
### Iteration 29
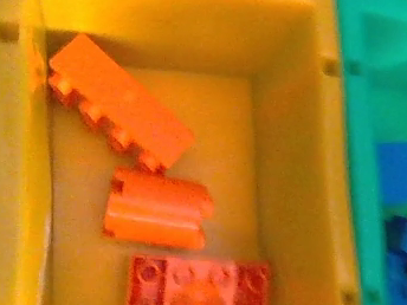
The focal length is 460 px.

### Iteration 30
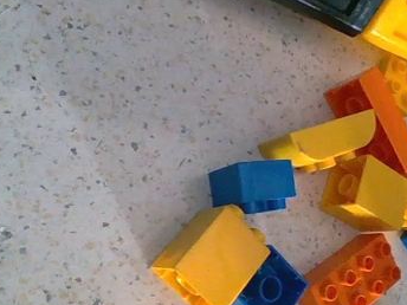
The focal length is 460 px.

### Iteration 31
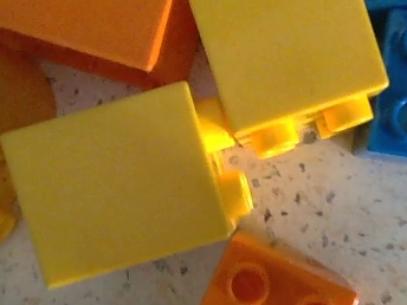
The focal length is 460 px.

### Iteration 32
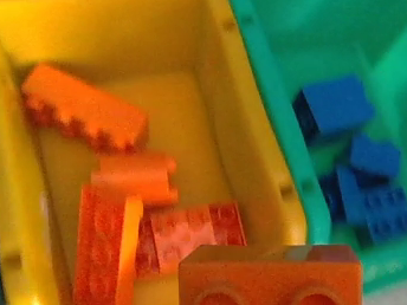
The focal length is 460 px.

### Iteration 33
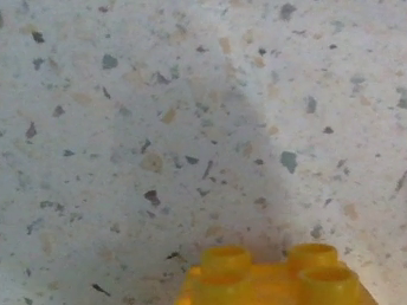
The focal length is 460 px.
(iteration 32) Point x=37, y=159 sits 249 mm from the camera.
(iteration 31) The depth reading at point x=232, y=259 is 100 mm.
